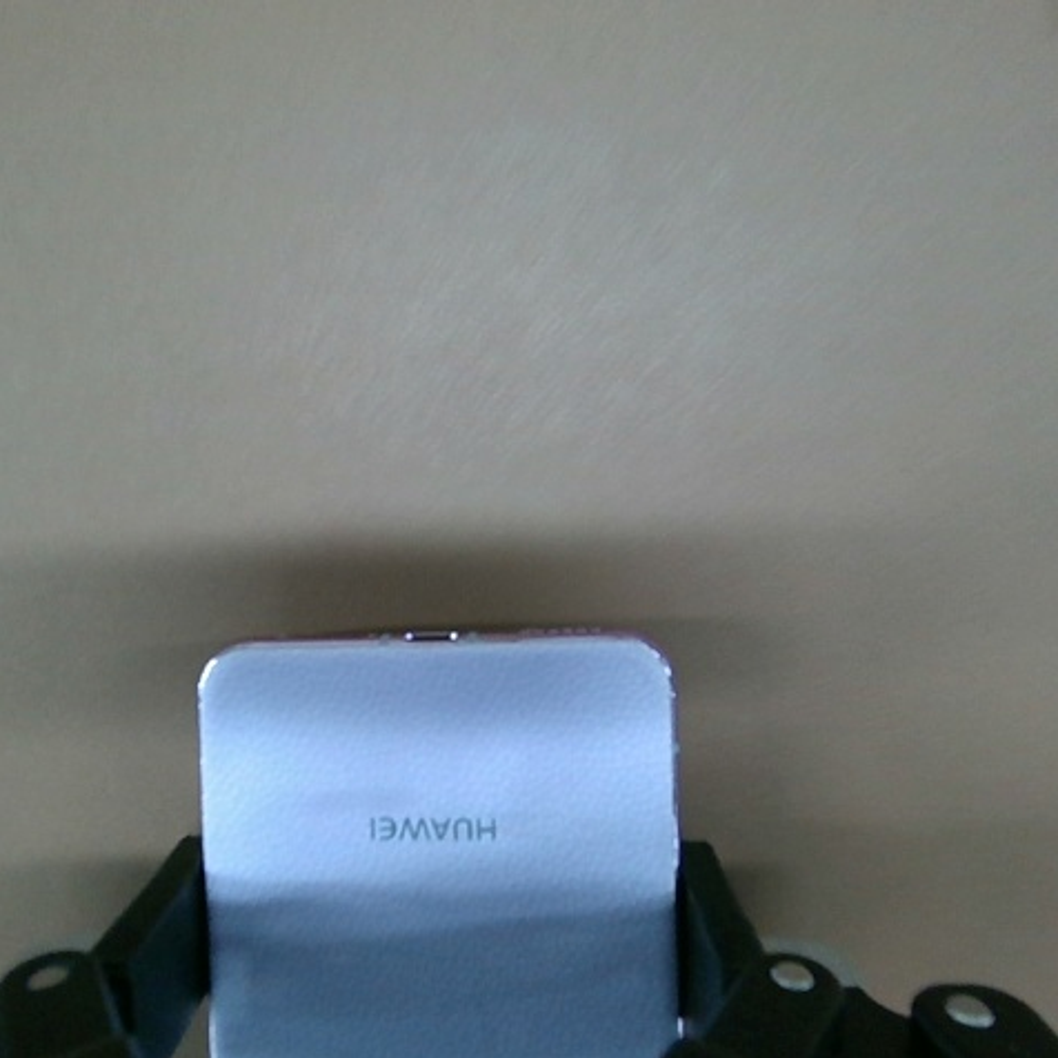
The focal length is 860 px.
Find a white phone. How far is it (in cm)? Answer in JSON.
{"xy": [441, 839], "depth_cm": 13.0}
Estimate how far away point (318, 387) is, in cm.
14.8
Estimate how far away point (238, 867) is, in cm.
13.0
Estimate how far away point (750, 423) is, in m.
0.15
